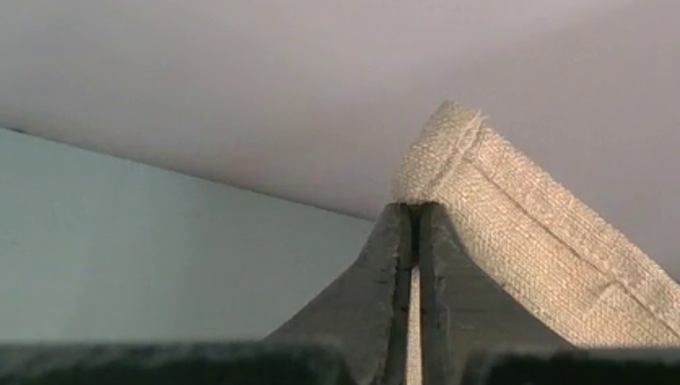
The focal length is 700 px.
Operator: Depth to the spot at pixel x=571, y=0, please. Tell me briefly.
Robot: The spot at pixel x=571, y=0 appears at a camera distance of 67.1 cm.
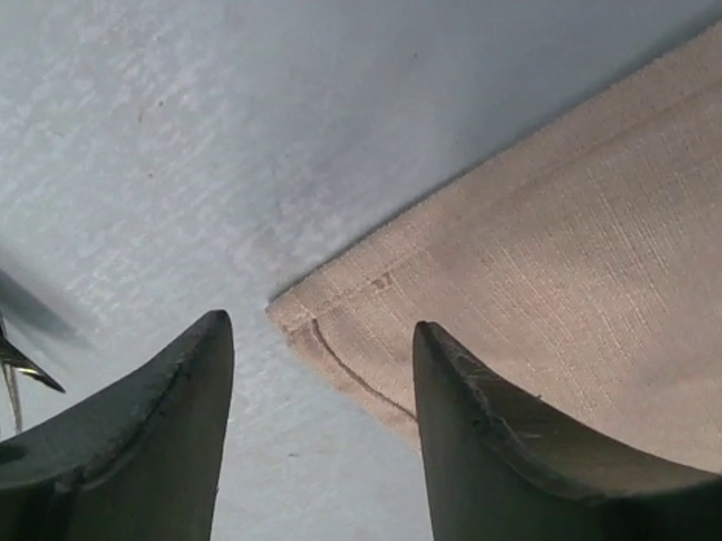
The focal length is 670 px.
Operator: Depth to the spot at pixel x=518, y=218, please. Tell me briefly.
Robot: The spot at pixel x=518, y=218 appears at a camera distance of 15.6 cm.
